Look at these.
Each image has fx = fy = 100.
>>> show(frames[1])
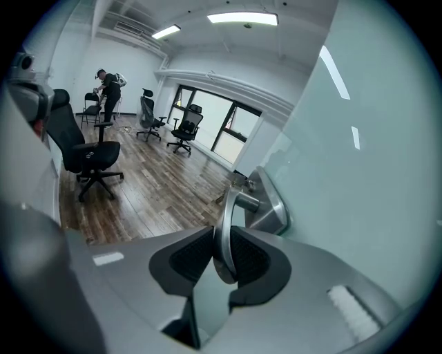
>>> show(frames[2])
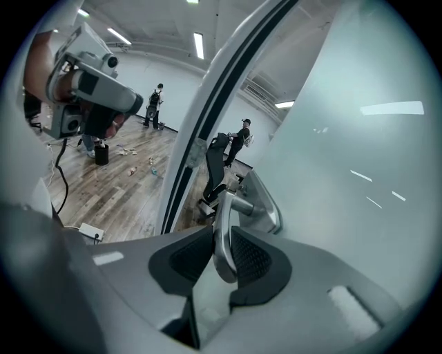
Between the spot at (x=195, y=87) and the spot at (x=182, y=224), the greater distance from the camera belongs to the spot at (x=195, y=87).
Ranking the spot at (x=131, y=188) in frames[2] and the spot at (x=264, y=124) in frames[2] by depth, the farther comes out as the spot at (x=264, y=124) in frames[2].
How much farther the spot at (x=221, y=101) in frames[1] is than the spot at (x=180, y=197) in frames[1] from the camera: 122 cm.
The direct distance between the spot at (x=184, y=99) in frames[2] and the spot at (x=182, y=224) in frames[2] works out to 394 cm.
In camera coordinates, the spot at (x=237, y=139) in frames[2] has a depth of 277 cm.
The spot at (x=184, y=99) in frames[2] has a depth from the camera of 311 cm.
